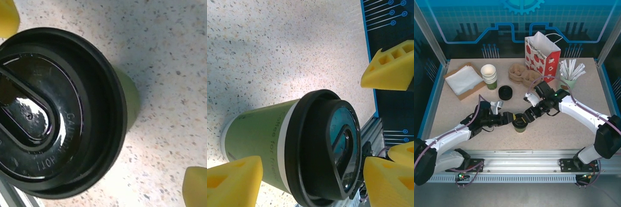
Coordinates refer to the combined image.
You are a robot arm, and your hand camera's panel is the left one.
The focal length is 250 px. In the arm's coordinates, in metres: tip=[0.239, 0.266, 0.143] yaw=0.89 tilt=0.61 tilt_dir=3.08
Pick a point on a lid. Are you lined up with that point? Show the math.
Lid: at (40, 110)
Going straight down, the gripper lands at: (108, 162)
Error right in the picture ≈ -0.030 m
Error up in the picture ≈ 0.024 m
Picture right, in the arm's axes = (cos(yaw), sin(yaw)) = (cos(0.89), sin(0.89)) = (0.629, 0.777)
Picture up, in the arm's axes = (-sin(yaw), cos(yaw)) = (-0.777, 0.629)
Move = error right · picture right + error up · picture up = -0.030 · (0.629, 0.777) + 0.024 · (-0.777, 0.629) = (-0.038, -0.008) m
Goal = tip + move = (0.239, 0.266) + (-0.038, -0.008) = (0.201, 0.258) m
Length of the move = √((-0.038)² + (-0.008)²) = 0.039 m
Lined up (within 0.02 m)? 0.039 ≥ 0.02, so no
